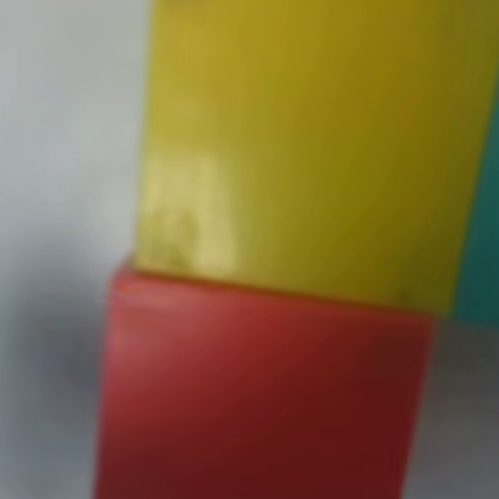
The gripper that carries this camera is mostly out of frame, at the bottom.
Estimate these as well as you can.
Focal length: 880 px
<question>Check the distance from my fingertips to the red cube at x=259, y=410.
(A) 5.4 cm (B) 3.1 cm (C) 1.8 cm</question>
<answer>C</answer>
